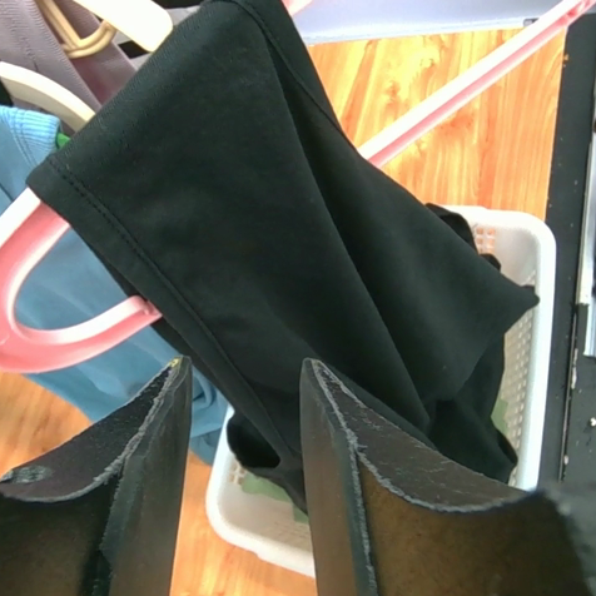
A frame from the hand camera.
For the fingertips to be even with the white basket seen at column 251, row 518, the arm must advance 8 cm.
